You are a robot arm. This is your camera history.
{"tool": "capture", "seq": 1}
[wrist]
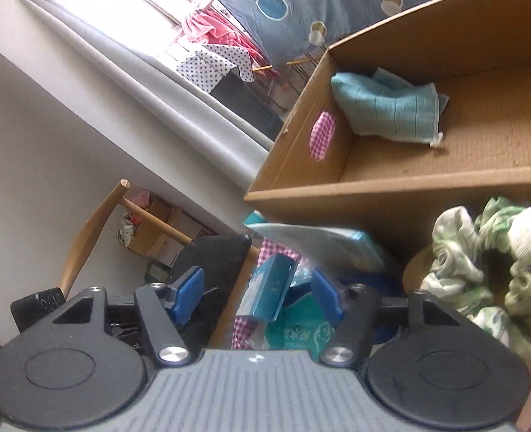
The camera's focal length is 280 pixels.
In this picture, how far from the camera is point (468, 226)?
12.6 cm.
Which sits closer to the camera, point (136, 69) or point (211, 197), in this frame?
Point (136, 69).
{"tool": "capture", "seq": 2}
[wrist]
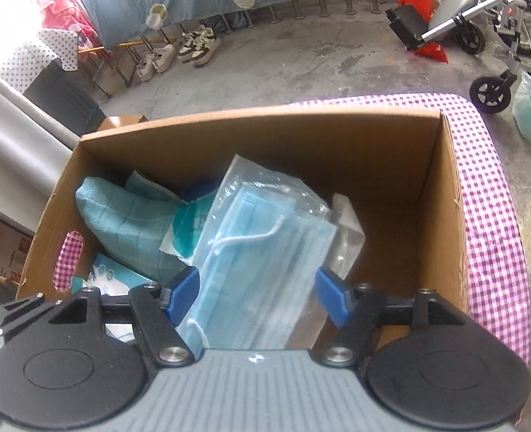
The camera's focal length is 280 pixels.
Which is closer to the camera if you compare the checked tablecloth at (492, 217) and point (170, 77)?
The checked tablecloth at (492, 217).
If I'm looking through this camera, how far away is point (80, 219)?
29.6 cm.
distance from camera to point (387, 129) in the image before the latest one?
34.4 cm.
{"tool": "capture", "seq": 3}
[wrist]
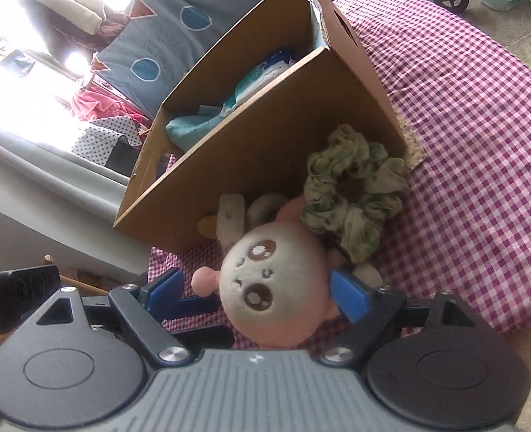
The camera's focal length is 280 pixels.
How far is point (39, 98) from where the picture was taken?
180.1 cm.
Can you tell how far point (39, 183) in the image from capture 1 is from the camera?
127.5 cm.
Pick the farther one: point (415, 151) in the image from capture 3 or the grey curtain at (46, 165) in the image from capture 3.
The grey curtain at (46, 165) in the image from capture 3.
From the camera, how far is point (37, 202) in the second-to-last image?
102.4 cm.
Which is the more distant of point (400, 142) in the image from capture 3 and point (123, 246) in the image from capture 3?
Point (123, 246) in the image from capture 3.
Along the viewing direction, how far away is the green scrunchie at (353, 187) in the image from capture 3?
20.4 cm.
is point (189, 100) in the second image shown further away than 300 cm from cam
No.
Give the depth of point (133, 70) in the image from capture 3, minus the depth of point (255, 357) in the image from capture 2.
158.4 cm.
